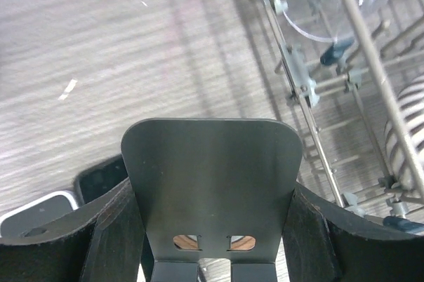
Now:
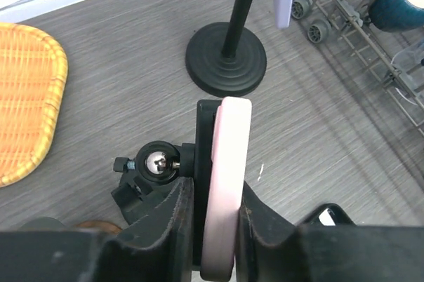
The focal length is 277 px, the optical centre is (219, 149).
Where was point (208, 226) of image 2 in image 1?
moved
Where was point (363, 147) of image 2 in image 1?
[227, 89]
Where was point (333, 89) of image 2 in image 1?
out of view
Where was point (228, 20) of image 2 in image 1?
out of view
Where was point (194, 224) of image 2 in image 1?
moved
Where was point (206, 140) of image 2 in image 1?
moved
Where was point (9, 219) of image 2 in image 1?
out of view
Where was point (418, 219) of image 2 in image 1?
hidden
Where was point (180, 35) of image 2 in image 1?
out of view
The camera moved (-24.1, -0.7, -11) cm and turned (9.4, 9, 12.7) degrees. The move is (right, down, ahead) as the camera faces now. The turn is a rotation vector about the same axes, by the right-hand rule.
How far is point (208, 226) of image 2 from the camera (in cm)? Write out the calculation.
Same point in image 1: it moved, so can't triangulate
Estimated depth ≈ 10.4 cm
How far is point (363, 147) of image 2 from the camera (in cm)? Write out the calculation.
Same point in image 1: (227, 89)
Lens distortion: small
Corrected for the turn = (227, 89) rotated by (-9.4, -9, -12.7) degrees = (176, 139)
Shift in x = 176 - 363 = -187 px
Pixels from centre = 176 - 219 = -43 px
Depth = (focal length × move right - pixels from centre × move ahead) / shift = (277 × (-24.1) - (-43) × (-11)) / (-187) = (-6675.7 - 473) / (-187) = -7148.7 / (-187) = 38.2 cm
